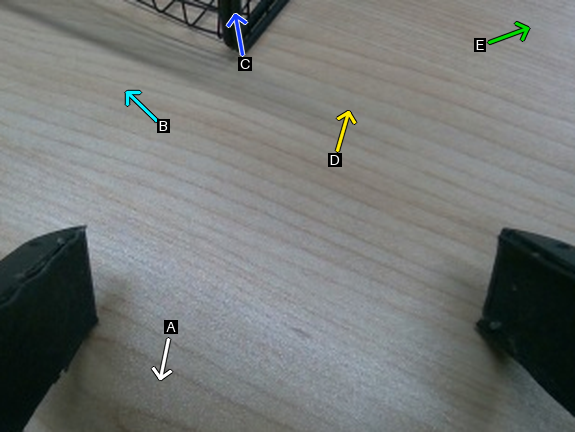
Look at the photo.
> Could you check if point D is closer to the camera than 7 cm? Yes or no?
No.
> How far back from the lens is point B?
15.6 cm.
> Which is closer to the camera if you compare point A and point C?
Point A.
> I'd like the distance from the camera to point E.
18.9 cm.
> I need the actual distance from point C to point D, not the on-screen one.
5.7 cm.
